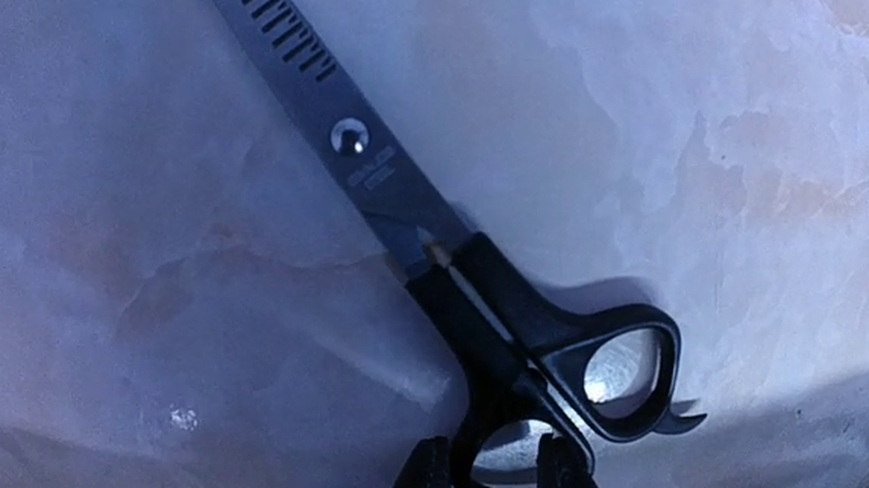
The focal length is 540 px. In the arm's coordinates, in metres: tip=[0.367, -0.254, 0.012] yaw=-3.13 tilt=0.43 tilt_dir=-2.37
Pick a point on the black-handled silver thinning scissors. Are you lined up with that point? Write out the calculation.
Black-handled silver thinning scissors: pixel (517, 375)
Going straight down, the gripper lands at: (489, 453)
Error right in the image ~ 0.005 m
Error up in the image ~ 0.018 m
Image right, in the arm's axes = (cos(yaw), sin(yaw)) = (cos(-3.13), sin(-3.13)) = (-1.000, -0.012)
Image up, in the arm's axes = (-sin(yaw), cos(yaw)) = (0.012, -1.000)
Move = error right * image right + error up * image up = 0.005 * (-1.000, -0.012) + 0.018 * (0.012, -1.000) = (-0.005, -0.018) m
Goal = tip + move = (0.367, -0.254) + (-0.005, -0.018) = (0.362, -0.272) m
Length of the move = sqrt((-0.005)**2 + (-0.018)**2) = 0.019 m
Lined up (within 0.02 m)? 0.019 < 0.02, so yes
